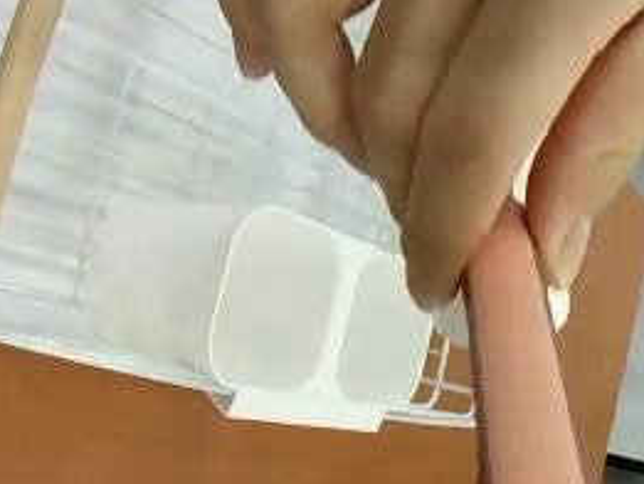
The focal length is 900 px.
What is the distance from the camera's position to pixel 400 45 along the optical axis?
0.189 meters

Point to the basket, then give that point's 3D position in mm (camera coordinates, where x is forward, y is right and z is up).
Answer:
(107, 149), at (461, -113, 49)

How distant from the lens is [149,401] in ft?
1.655

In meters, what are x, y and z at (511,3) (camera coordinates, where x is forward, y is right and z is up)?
(0.170, 0.036, 0.047)

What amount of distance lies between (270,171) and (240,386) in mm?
231

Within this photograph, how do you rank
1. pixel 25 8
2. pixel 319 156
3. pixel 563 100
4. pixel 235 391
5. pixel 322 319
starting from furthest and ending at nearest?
pixel 319 156 > pixel 322 319 > pixel 235 391 > pixel 25 8 > pixel 563 100

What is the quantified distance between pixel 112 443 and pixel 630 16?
0.394 metres

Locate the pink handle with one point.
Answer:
[536,470]

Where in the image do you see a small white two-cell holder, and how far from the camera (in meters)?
(314, 309), 0.386 meters

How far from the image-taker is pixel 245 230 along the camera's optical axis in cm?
34.7

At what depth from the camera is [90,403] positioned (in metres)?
0.471

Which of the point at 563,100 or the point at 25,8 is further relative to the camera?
the point at 25,8

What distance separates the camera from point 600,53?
0.604 ft

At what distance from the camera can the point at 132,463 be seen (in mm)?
497

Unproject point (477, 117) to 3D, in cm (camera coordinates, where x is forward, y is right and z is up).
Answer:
(17.5, 3.0, 2.5)

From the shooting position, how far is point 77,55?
0.440 m

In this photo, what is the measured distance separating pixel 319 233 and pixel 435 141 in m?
0.203

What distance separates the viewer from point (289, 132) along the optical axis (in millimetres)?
570

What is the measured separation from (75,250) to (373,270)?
15.7 centimetres

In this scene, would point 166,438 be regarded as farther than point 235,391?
Yes
